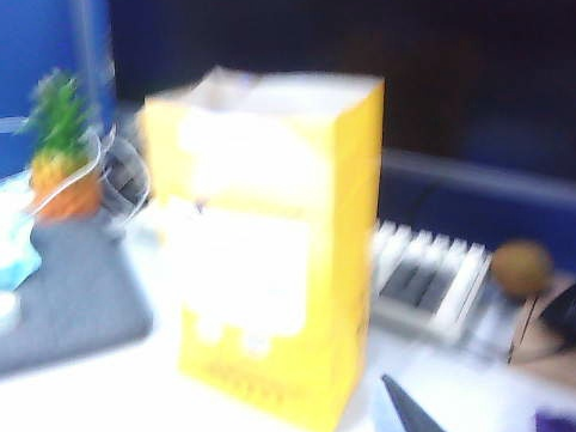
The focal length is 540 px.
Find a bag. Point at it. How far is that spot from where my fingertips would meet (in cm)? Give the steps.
Where the fingertips would meet: pixel (166, 384), depth ≈ 9.6 cm
Bag: pixel (276, 247), depth ≈ 38.3 cm
Forward = object depth - fingertip depth = 38.3 - 9.6 = 28.7 cm
Right of the fingertips ≈ 5.1 cm
Down from the fingertips ≈ 1.5 cm
Straight-line distance = √(forward² + right² + down²) = √(28.7² + 5.1² + 1.5²) = 29.2 cm
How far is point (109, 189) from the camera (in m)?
0.828
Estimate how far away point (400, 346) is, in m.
0.556
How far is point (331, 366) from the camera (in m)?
0.418
